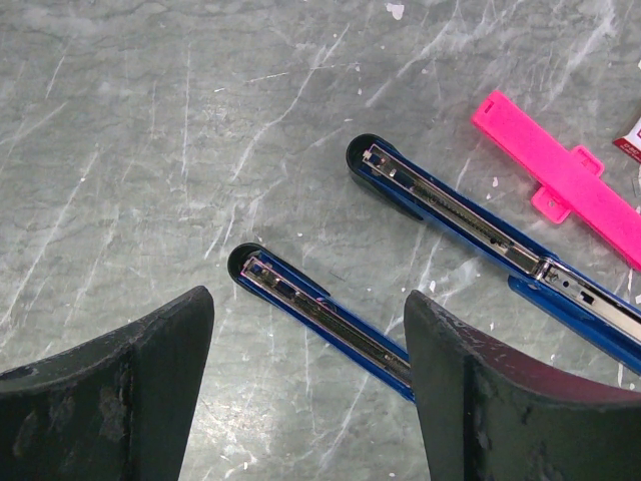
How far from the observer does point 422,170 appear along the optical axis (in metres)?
0.267

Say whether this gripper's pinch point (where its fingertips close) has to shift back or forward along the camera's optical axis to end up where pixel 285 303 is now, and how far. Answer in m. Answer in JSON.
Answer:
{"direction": "forward", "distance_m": 0.125}

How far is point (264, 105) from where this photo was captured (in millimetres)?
294

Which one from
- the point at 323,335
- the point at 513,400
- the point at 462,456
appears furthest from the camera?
the point at 323,335

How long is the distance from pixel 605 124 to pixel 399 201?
0.512 ft

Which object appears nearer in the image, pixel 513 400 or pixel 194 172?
pixel 513 400

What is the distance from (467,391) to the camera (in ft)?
0.272

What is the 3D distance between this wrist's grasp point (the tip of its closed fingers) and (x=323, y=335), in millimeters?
138

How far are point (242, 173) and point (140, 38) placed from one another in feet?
0.382

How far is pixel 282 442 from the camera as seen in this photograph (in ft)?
0.950

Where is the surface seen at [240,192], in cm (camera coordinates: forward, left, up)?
(29.3, 5.4, 3.2)

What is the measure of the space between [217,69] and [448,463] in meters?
0.277

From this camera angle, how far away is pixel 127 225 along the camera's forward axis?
29.3 centimetres

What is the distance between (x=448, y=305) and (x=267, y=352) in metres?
0.126

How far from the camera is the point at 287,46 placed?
0.294 m

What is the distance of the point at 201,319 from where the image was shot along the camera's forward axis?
0.135m

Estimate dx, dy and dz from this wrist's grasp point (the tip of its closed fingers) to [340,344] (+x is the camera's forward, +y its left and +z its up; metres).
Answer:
(0.129, -0.017, -0.048)

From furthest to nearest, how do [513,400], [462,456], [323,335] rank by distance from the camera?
[323,335]
[462,456]
[513,400]

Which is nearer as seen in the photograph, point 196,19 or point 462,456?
point 462,456

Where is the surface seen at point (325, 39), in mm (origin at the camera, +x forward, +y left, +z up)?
(294, -3, 137)

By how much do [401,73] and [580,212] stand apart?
15.0cm

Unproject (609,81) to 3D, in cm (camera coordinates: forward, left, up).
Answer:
(29.4, -20.0, 11.0)

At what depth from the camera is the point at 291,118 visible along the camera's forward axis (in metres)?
0.294

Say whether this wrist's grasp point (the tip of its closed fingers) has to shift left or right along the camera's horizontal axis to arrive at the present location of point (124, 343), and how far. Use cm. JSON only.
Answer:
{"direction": "left", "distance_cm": 3.8}

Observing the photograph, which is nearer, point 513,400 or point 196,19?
point 513,400

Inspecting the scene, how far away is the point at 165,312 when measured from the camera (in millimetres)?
117
